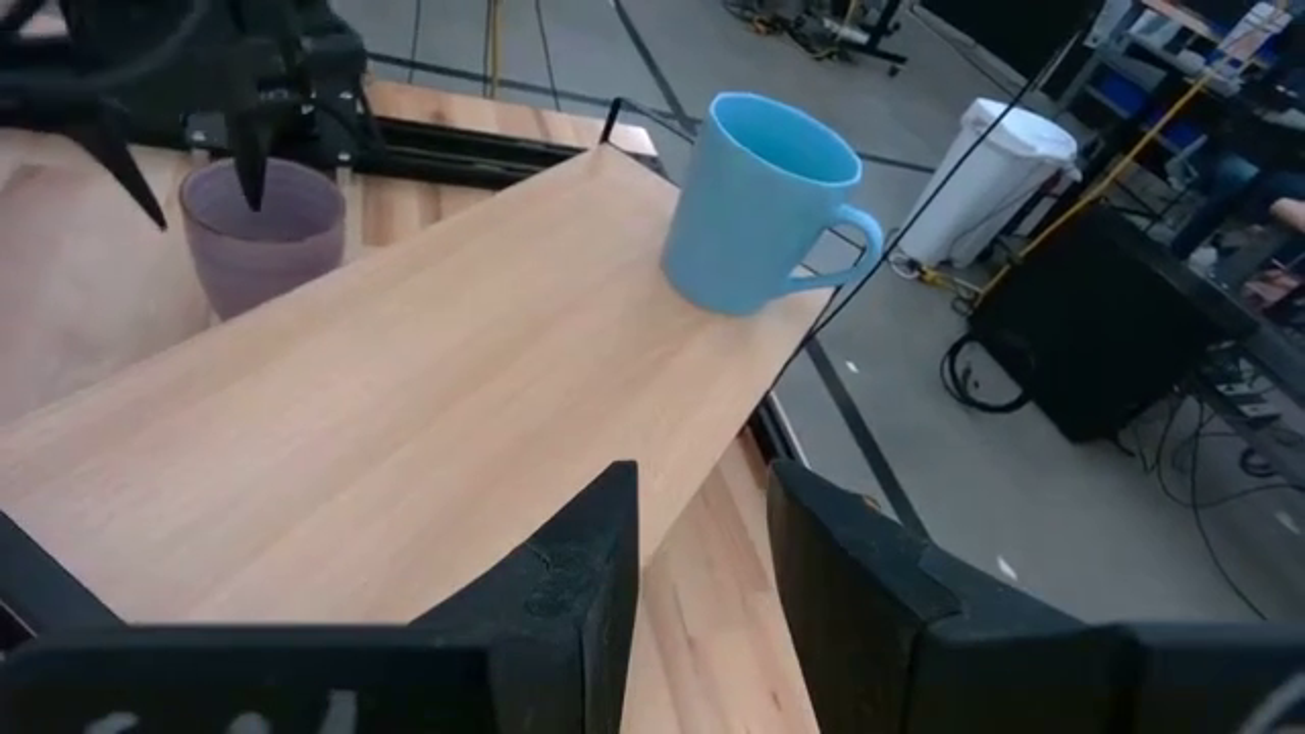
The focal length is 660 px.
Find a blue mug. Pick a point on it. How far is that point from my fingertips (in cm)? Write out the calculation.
Where the fingertips would meet: at (712, 483), depth ≈ 10.9 cm
Blue mug: at (755, 202), depth ≈ 32.8 cm
Ahead = object depth − fingertip depth = 32.8 − 10.9 = 21.9 cm
Right of the fingertips ≈ 4.3 cm
Down from the fingertips ≈ -10.2 cm
Distance = √(ahead² + right² + down²) = √(21.9² + 4.3² + (-10.2)²) = 24.5 cm
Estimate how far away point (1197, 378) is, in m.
2.123
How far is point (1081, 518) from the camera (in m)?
1.899
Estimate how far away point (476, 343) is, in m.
0.302
